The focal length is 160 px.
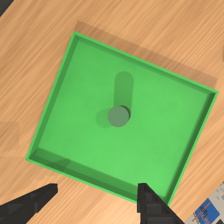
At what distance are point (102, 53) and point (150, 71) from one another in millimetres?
98

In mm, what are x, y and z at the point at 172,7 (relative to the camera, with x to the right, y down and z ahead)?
(116, -200, 284)

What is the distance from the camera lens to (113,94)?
311 mm

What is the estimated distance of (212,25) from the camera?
27.2 cm

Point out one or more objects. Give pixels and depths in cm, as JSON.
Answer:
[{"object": "tray", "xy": [130, 147], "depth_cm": 31.1}, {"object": "cylinder", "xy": [118, 116], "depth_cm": 25.7}]

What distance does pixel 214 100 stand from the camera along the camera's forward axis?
258 millimetres

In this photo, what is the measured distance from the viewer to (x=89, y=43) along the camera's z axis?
1.031 ft

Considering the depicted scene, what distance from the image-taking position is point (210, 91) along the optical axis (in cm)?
26.2

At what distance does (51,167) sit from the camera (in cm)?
32.4

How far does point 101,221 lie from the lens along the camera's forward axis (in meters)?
0.33

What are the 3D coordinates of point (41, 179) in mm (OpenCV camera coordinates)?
(-137, 136, 351)

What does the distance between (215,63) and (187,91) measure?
3.01 inches

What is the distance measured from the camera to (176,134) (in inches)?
11.52
